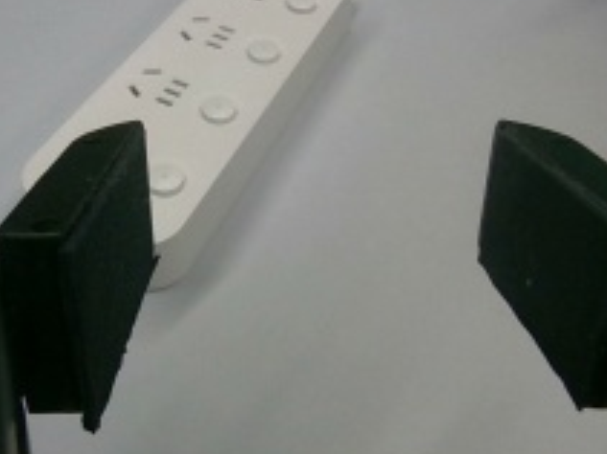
the strip near column 217, row 87 distance from lens (m) ... 0.268
estimated depth of pixel column 27, row 228 (m) ... 0.074
pixel column 329, row 107 observed depth (m) ... 0.311
pixel column 605, row 56 farther than pixel column 453, row 294 by (m) ... 0.098
depth separation pixel column 225, row 395 to pixel column 375, row 193 (m) ... 0.058
